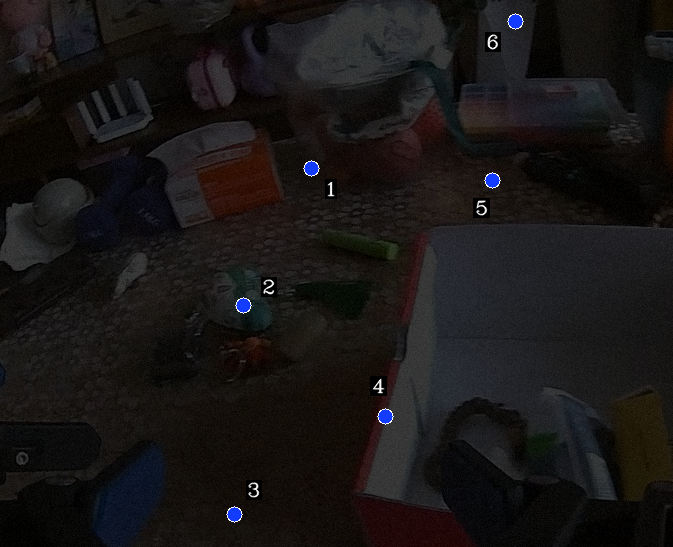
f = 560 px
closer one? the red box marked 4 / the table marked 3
the red box
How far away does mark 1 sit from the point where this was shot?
73.0 centimetres
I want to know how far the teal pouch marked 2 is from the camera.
49.5 centimetres
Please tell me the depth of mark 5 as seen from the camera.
62.6 centimetres
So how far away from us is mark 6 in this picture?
162.4 centimetres
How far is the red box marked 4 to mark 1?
49.7 centimetres
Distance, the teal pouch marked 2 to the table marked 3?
19.0 centimetres
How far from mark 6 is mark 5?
128.5 centimetres
